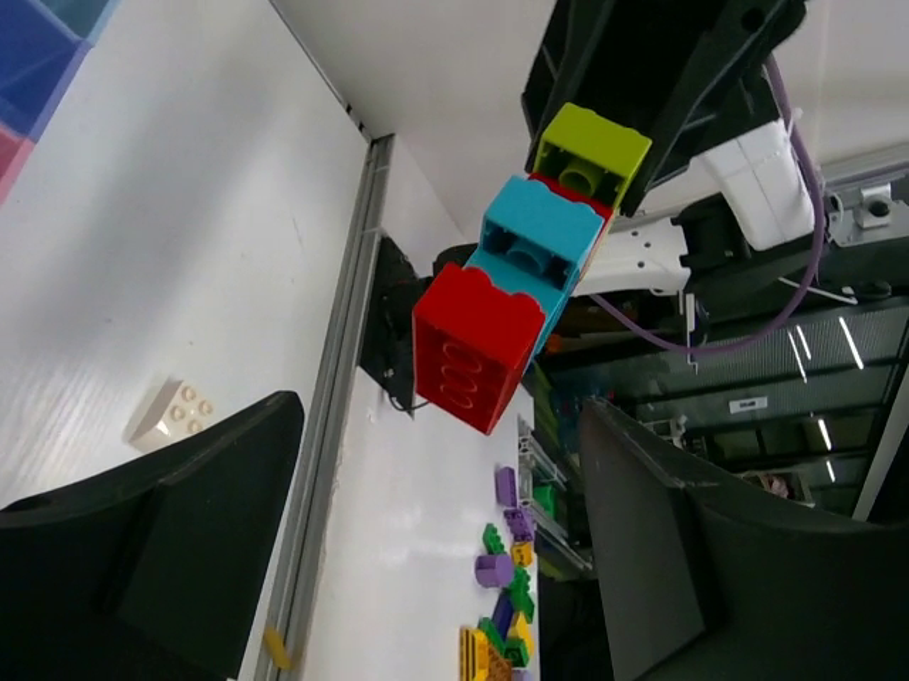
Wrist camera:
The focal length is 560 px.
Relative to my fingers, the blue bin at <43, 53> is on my left.
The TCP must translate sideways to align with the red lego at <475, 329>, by 1.1 cm to the right.
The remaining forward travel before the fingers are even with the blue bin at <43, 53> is 21.7 cm.
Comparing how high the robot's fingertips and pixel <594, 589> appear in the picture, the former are higher.
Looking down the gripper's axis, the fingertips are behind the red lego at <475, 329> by 1.4 cm.
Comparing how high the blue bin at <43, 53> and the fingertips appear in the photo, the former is higher.
